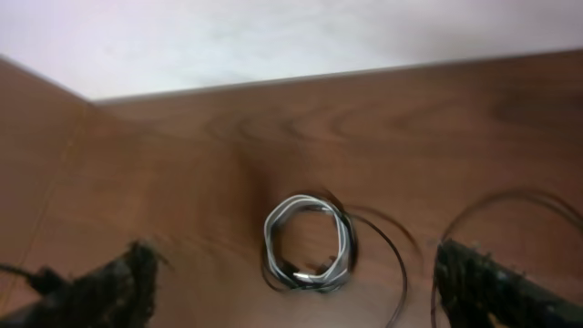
<question>what is distance between the spot at 60,94 and the spot at 402,245
Use m. No need to be exact.</question>
<answer>0.98 m.</answer>
<question>I'd like the distance from the camera to the coil @ 310,240. Use m. No need to be exact.</question>
<answer>0.47 m.</answer>
<question>Depth to the pale wall @ 274,37, please. Use m. No need to be exact.</question>
<answer>0.48 m.</answer>
<question>If I'm looking through this camera, how far away is the spot at 402,245 in m? No need to be exact.</question>
<answer>0.41 m.</answer>
